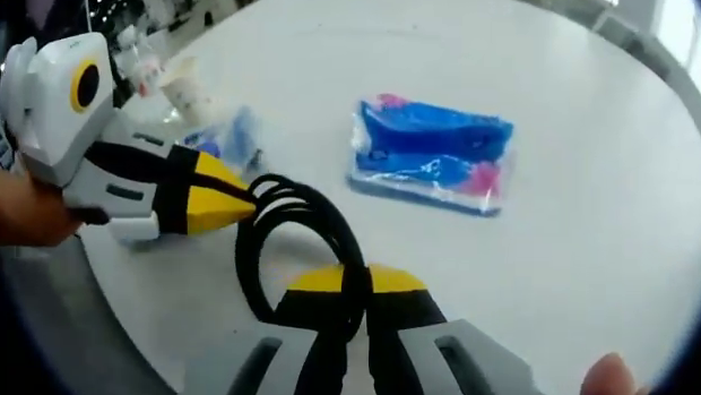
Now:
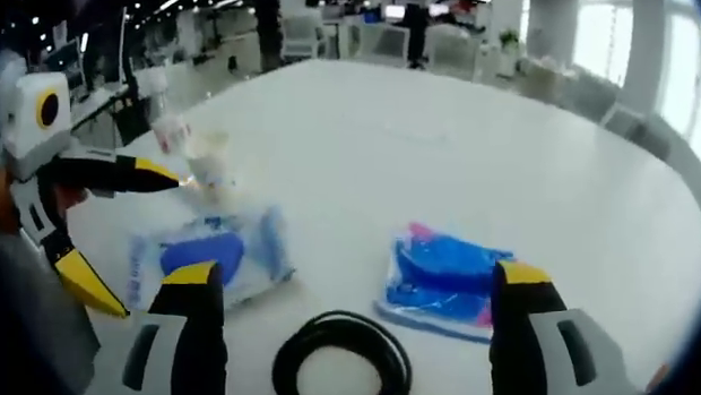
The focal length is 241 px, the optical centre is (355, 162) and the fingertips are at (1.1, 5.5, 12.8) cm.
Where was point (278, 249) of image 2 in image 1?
[247, 139]
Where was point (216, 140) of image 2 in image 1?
[186, 65]
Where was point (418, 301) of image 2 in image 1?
[393, 167]
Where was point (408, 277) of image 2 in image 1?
[378, 141]
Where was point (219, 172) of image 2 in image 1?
[193, 91]
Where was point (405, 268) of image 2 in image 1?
[373, 131]
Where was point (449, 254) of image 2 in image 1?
[423, 114]
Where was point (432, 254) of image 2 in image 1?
[404, 116]
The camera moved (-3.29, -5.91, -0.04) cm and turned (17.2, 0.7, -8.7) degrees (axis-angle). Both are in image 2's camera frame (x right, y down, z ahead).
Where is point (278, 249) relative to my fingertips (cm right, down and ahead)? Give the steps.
In image 1: (247, 139)
Lens distortion: too large to triangulate
Depth ≈ 20.7 cm
Right of the camera ≈ -7.1 cm
Down from the camera ≈ 8.0 cm
Offset = (right, down, depth) - fingertips = (-7.1, 8.0, 20.7) - (1.1, 5.5, 12.8) = (-8.2, 2.5, 7.9) cm
Is that point where the fingertips would close? no
